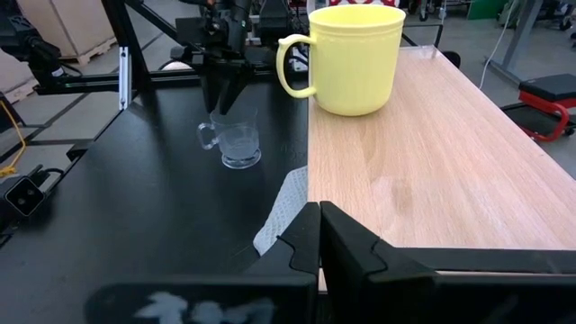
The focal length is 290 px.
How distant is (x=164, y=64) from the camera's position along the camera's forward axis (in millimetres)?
803

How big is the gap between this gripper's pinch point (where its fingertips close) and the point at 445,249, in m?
0.101

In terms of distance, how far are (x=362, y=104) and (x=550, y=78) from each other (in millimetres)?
2114

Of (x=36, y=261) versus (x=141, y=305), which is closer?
(x=141, y=305)

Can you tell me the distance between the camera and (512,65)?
2.464 m

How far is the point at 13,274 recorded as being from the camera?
0.335 m

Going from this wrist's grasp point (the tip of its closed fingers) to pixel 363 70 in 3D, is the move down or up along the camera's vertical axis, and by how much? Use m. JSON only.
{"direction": "up", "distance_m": 0.100}

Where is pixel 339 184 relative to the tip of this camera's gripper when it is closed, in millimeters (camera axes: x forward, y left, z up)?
(110, -27, 1)

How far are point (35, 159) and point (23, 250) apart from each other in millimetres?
2132

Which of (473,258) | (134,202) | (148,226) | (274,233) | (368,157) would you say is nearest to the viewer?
(473,258)

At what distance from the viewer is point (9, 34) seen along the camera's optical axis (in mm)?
631

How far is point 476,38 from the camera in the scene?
3238mm

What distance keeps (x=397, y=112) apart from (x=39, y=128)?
2953 millimetres

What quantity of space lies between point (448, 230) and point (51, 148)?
103.04 inches

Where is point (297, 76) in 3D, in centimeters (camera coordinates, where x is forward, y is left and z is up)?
(71.2, -1.7, 21.1)

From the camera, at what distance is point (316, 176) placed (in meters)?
0.228

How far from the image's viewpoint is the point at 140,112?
63.8 centimetres

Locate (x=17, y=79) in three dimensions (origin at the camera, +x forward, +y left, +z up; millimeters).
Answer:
(2654, 2518, 761)

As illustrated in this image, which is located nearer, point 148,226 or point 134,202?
point 148,226

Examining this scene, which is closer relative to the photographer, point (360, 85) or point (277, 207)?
point (360, 85)

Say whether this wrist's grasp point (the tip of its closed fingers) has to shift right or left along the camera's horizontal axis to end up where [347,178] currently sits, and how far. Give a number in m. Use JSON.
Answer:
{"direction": "right", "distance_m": 0.034}

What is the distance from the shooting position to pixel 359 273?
6.0cm

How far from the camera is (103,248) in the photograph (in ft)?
1.173

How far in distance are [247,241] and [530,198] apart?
0.278m

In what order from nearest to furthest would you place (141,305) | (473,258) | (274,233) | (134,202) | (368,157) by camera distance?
(141,305)
(473,258)
(368,157)
(274,233)
(134,202)

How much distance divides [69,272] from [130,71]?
50.1cm

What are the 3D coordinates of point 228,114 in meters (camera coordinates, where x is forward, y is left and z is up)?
(0.461, 0.099, 0.075)
